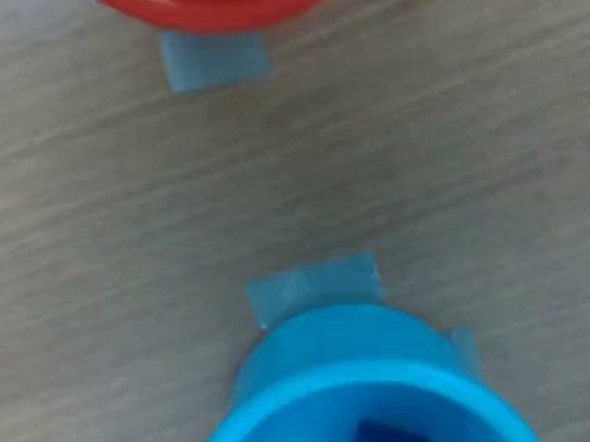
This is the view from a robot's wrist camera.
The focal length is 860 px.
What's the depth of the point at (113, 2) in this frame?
19.3 centimetres
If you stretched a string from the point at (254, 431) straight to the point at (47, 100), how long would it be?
12.5 centimetres
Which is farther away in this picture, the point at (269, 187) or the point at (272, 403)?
the point at (269, 187)
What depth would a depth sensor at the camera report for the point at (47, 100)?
27.2 centimetres
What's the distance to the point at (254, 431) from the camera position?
28.1 centimetres
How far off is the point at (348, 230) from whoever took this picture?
28.2 centimetres
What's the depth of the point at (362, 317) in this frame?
26.4 centimetres
